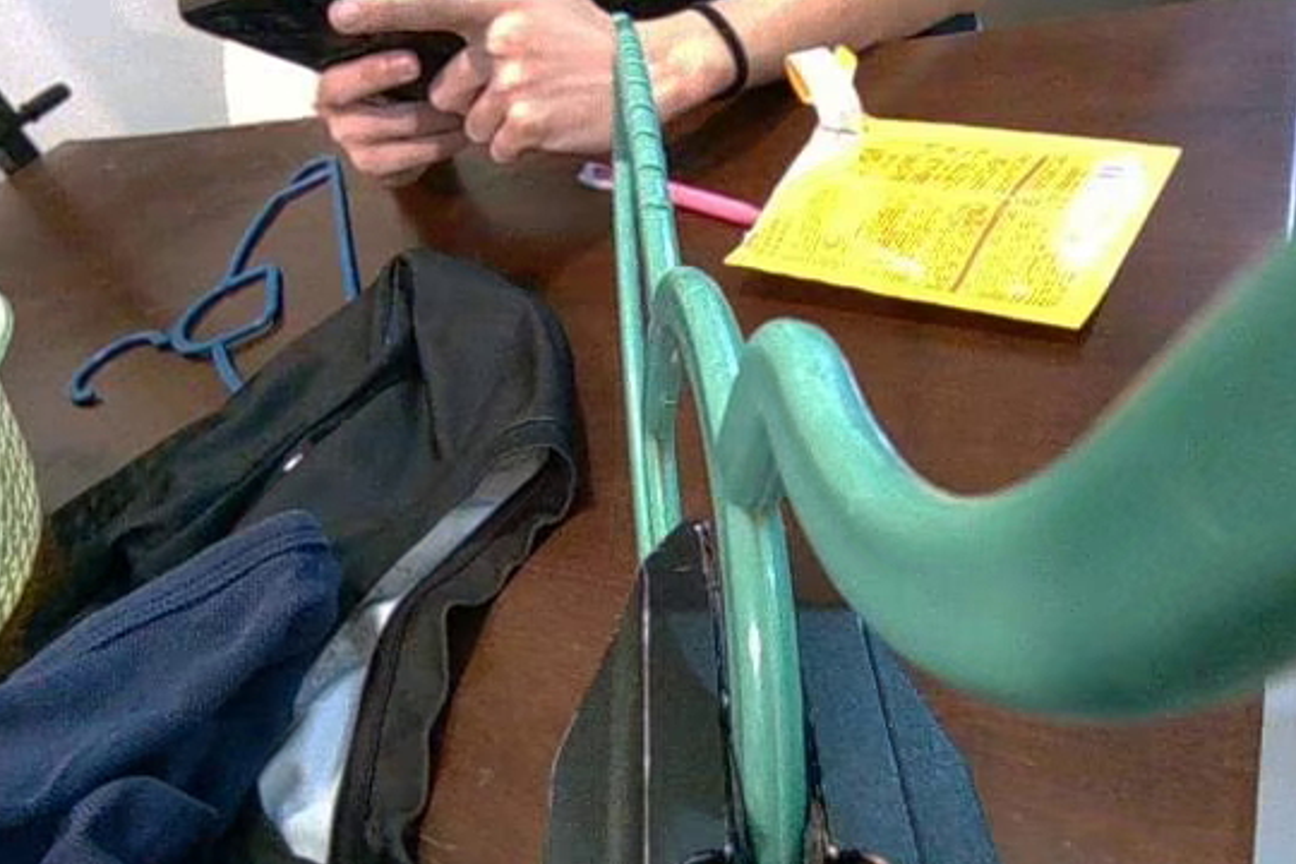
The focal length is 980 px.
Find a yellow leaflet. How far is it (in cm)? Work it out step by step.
Location: (958, 214)
Endpoints: (787, 177), (1131, 240)
Apparent size = sqrt((1131 - 787)^2 + (240 - 177)^2) = 350 px
Real size ≈ 13.7 cm
Depth = focal length * real size / apparent size = 980 * 13.7 / 350 = 38.4 cm
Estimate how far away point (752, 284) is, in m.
0.391
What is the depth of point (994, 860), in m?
0.065
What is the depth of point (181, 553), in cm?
33.8
